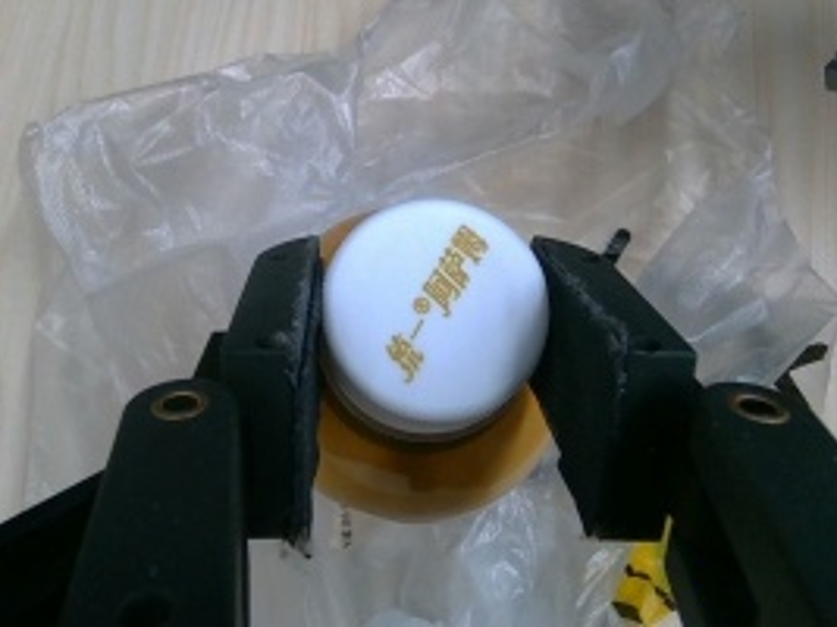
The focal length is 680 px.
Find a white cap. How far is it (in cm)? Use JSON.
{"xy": [434, 274], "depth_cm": 9.1}
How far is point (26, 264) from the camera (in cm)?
26.0
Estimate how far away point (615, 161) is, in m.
0.272
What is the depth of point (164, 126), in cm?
21.7
